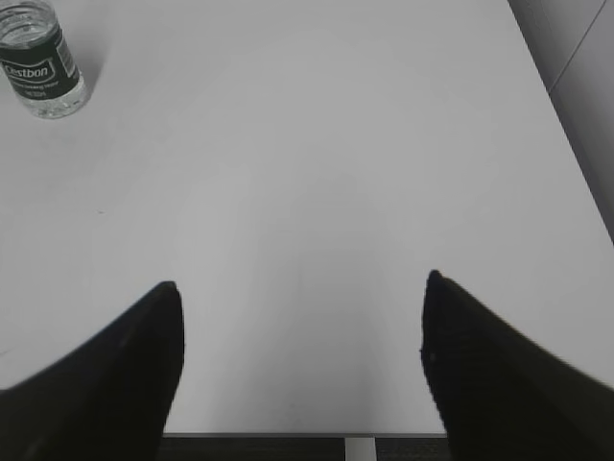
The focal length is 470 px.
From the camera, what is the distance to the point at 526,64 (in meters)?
0.534

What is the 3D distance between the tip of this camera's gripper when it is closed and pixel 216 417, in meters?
0.219

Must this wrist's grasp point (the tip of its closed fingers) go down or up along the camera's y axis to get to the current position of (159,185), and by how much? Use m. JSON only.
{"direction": "up", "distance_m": 0.049}

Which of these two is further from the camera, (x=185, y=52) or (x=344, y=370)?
(x=185, y=52)

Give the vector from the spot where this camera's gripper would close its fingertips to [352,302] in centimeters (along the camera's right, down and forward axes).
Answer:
(3.4, 4.2, 23.5)

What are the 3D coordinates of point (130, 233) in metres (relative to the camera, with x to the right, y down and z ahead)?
(-0.142, 0.017, 0.375)

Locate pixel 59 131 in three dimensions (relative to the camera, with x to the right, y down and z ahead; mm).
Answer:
(-227, -74, 431)

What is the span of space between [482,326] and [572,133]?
19.92 inches

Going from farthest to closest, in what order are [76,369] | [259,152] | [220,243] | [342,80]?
[342,80] → [259,152] → [220,243] → [76,369]

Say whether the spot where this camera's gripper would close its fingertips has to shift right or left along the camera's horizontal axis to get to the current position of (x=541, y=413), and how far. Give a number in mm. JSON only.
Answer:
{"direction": "right", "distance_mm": 34}

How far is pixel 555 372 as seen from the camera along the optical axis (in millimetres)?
78

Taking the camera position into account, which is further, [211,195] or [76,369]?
[211,195]

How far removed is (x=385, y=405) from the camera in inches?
12.42

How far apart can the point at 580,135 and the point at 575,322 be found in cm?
23.6

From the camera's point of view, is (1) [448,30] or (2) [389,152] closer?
(2) [389,152]

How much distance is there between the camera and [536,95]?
505mm

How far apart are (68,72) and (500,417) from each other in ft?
1.443

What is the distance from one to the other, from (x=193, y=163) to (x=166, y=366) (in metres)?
0.332

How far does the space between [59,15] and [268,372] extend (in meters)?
0.457

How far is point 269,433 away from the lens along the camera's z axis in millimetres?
302

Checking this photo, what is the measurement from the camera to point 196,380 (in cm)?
31.6

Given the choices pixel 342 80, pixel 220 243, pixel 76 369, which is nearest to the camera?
pixel 76 369

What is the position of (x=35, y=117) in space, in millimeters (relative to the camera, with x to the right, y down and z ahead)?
(-253, -88, 438)

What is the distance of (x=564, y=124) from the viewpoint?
53.2 centimetres

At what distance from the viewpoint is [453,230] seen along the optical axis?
0.400 meters

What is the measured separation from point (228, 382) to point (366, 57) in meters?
0.371

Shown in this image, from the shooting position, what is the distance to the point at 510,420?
0.253 feet
